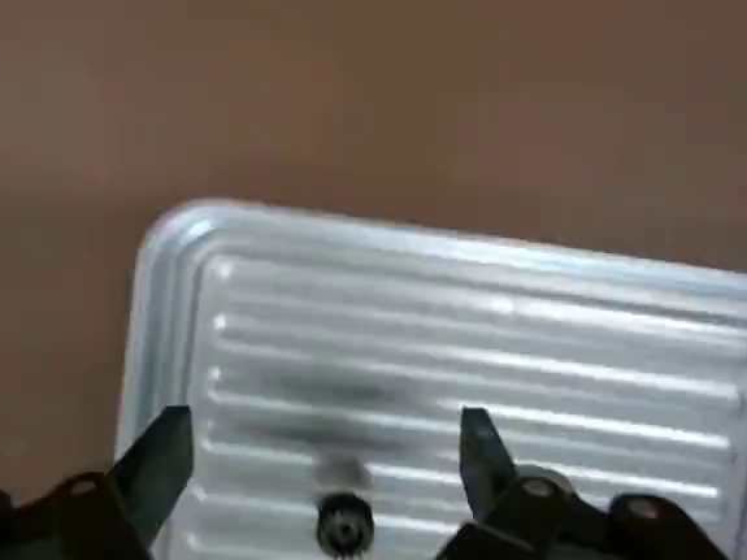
How far vertically does the gear sit from the gripper's forward line, in the gripper's own frame? Answer: 5.0 centimetres down
What two moves in the plane perpendicular to the gripper's axis would put the TCP in line with the tray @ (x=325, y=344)? Answer: 0.4 centimetres to the left / 1.2 centimetres up
depth from camera for the gear Answer: 18.5 centimetres
Please report the left/right offset of the gear from the gripper. Answer: 0.4 centimetres to the right
